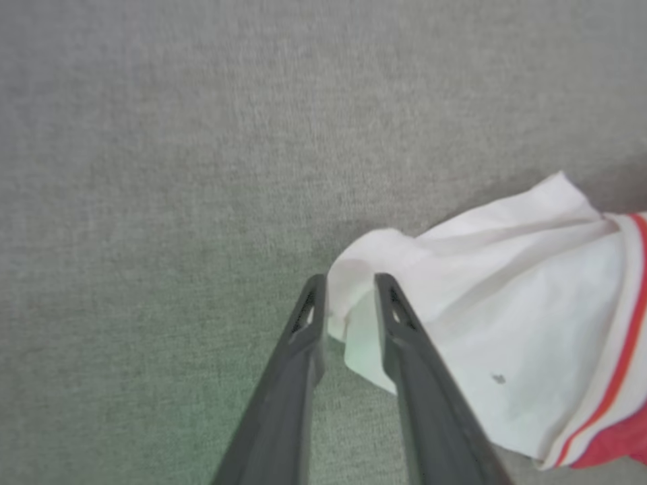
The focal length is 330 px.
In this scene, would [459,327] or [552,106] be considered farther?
[552,106]

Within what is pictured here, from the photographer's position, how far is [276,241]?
12.7cm

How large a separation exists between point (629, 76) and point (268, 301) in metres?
0.215

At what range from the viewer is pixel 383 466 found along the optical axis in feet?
0.401

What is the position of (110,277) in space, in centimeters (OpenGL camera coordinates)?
(-7.4, -1.2, -12.2)

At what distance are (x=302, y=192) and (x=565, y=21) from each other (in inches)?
6.59

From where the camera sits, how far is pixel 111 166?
0.127m

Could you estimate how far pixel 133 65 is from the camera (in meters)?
0.133

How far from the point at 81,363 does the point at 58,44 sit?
0.404ft

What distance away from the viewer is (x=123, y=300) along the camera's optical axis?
0.121m

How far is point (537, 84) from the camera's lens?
0.146m

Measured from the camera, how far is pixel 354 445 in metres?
0.122

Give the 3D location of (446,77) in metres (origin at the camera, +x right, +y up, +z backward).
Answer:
(0.056, 0.075, -0.143)

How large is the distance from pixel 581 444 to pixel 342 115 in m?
0.154

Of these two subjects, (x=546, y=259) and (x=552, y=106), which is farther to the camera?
(x=552, y=106)

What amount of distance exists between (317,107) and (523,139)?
94mm

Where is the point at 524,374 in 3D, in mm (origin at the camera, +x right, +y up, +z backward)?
(71, -47, -111)

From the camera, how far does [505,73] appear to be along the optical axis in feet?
0.478

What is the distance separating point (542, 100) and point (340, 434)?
171 mm

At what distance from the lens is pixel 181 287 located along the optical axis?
4.83 inches
